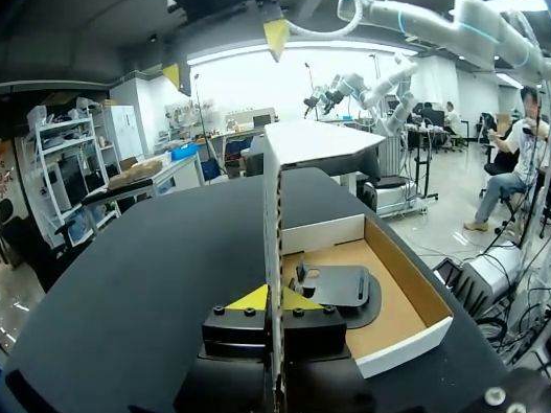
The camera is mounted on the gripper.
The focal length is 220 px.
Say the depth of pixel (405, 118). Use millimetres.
Maybe 1486 millimetres.

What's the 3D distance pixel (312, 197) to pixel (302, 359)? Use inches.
About 17.5 inches.

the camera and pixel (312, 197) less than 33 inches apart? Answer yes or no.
yes

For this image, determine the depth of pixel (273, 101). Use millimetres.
The camera is 4401 millimetres from pixel (273, 101).

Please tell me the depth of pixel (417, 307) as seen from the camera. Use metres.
Roughly 0.175 metres from the viewpoint.

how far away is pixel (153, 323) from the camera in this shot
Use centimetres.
The depth is 21.3 centimetres.

